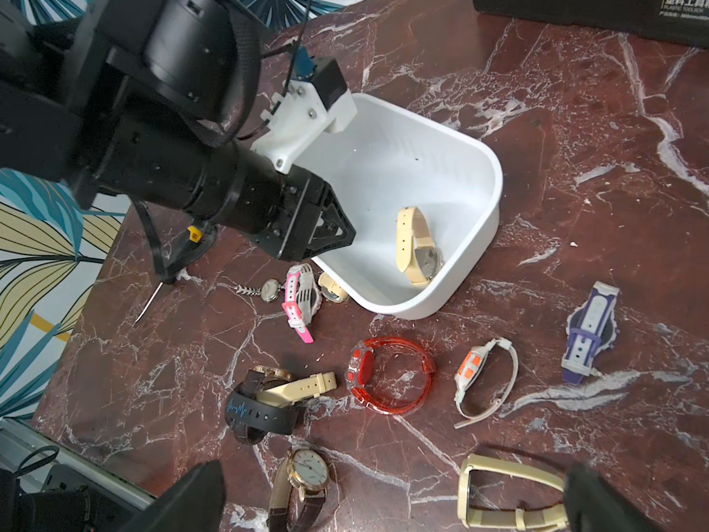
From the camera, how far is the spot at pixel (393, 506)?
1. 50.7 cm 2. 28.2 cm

2.

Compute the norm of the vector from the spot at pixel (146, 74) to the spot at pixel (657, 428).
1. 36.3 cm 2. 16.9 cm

1.

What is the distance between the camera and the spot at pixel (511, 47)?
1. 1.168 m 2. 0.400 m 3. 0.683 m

2.

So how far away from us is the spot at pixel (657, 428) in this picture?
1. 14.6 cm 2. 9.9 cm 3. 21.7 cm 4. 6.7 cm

3.

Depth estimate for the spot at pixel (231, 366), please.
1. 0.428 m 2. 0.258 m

1.

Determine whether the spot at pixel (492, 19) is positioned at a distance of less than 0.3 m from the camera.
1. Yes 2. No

2.

